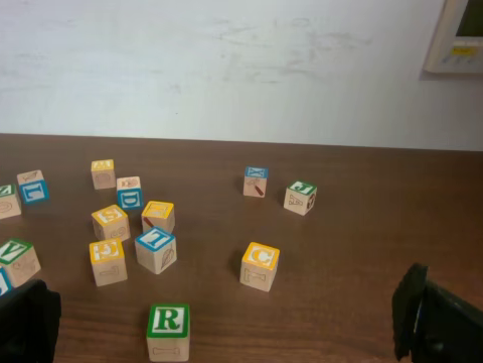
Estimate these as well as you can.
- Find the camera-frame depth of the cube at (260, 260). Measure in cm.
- About 30.5 centimeters.
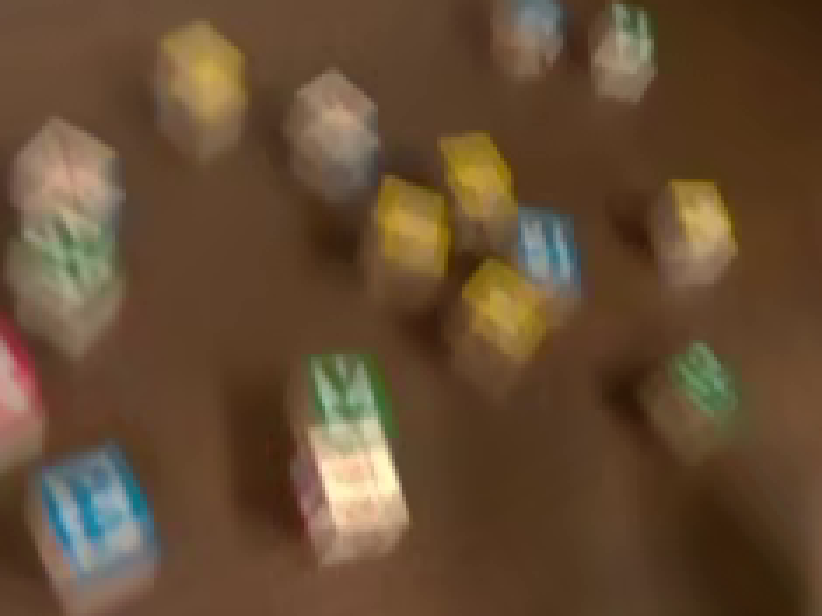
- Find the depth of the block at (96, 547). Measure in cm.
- About 37.7 centimeters.
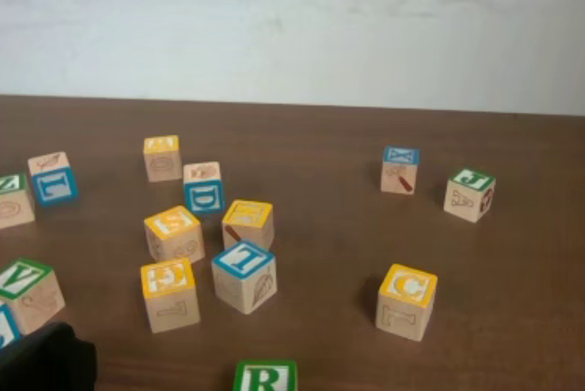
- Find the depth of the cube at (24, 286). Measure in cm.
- About 30.4 centimeters.
